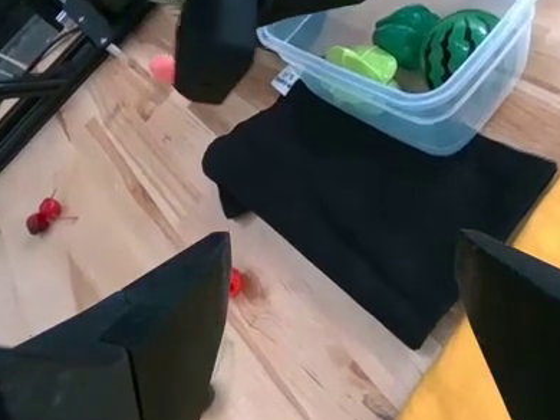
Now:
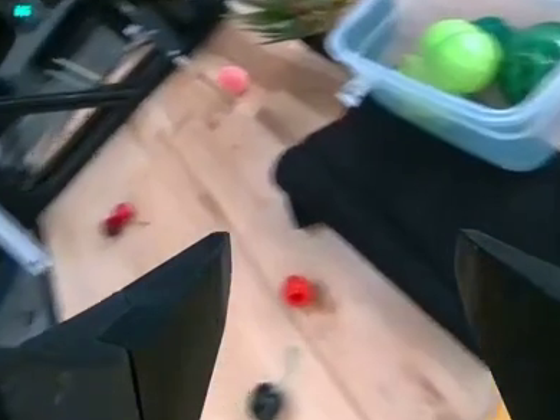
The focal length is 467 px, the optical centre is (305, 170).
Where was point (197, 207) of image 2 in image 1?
[128, 200]
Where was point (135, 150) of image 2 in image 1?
[65, 142]
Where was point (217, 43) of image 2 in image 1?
[150, 30]
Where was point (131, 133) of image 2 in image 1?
[61, 124]
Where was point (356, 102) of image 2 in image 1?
[285, 90]
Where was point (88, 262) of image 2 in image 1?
[15, 261]
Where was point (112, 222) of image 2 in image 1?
[40, 218]
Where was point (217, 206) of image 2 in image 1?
[148, 198]
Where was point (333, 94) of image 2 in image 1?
[267, 82]
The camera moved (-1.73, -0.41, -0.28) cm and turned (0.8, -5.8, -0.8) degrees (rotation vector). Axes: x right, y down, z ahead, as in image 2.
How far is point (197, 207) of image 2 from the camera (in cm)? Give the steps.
Same point in image 1: (128, 200)
Lens distortion: small
Without the rotation = (128, 200) rotated by (-0.8, 5.8, 0.8) degrees = (180, 203)
Shift in x = 180 - 197 = -17 px
Pixels from centre = 180 - 305 = -125 px
Depth = (focal length * move right - pixels from centre * move ahead) / shift = (467 * (-1.73) - (-125) * (-0.28)) / (-17) = (-807.91 - 35) / (-17) = -842.91 / (-17) = 49.6 cm
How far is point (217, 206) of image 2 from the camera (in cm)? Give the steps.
Same point in image 1: (148, 198)
Lens distortion: small
Without the rotation = (148, 198) rotated by (-0.8, 5.8, 0.8) degrees = (199, 202)
Shift in x = 199 - 217 = -18 px
Pixels from centre = 199 - 305 = -106 px
Depth = (focal length * move right - pixels from centre * move ahead) / shift = (467 * (-1.73) - (-106) * (-0.28)) / (-18) = (-807.91 - 29.68) / (-18) = -837.59 / (-18) = 46.5 cm
